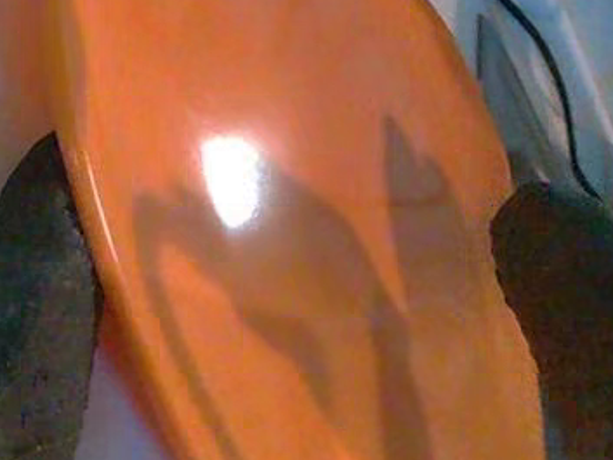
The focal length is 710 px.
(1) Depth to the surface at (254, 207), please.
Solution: Relative to the camera, the surface at (254, 207) sits at a depth of 134 millimetres.
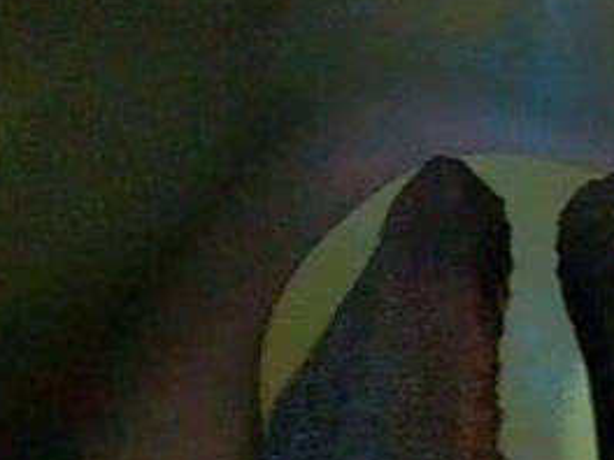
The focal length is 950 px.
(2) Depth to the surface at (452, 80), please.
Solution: Relative to the camera, the surface at (452, 80) sits at a depth of 373 millimetres.
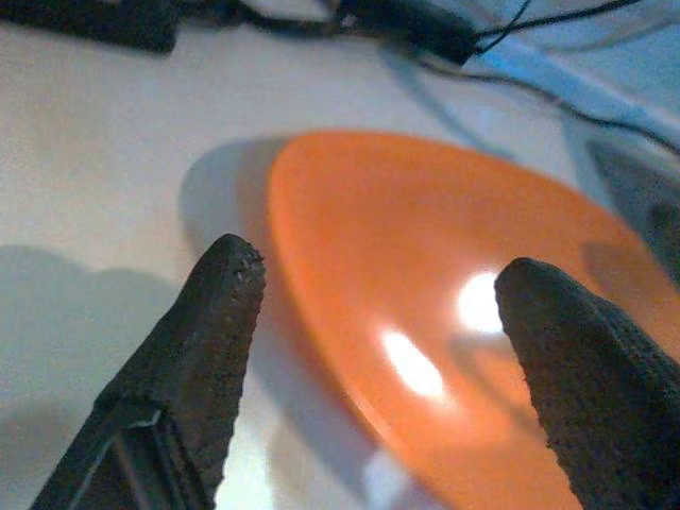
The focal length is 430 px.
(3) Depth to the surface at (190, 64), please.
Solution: Relative to the camera, the surface at (190, 64) sits at a depth of 239 millimetres.
